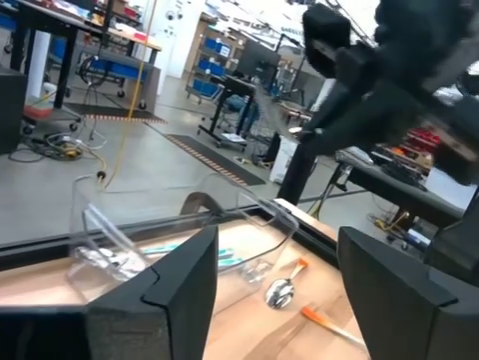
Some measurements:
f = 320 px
1. To center the gripper's aim on the spoon @ column 279, row 294, which vertical direction in the camera picture?
Down.
